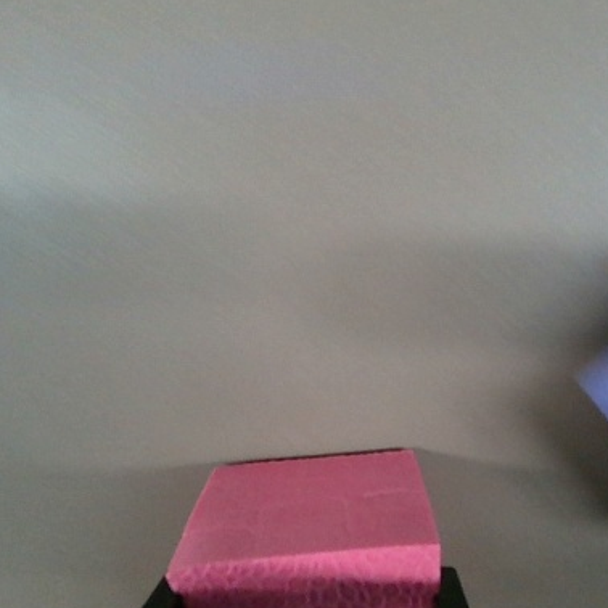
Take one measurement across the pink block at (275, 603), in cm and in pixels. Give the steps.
Real size ≈ 5.4 cm
Edges: (185, 603), (431, 603)
Size in pixels = 431 - 185 = 246 px
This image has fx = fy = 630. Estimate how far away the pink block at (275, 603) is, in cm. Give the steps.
Distance = focal length * real size / size in pixels = 630 * 5.4 / 246 = 13.8 cm
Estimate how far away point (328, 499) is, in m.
0.161
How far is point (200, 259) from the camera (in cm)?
17.8
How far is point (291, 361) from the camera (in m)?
0.186
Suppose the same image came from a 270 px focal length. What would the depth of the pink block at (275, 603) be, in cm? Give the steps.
Distance = focal length * real size / size in pixels = 270 * 5.4 / 246 = 5.9 cm
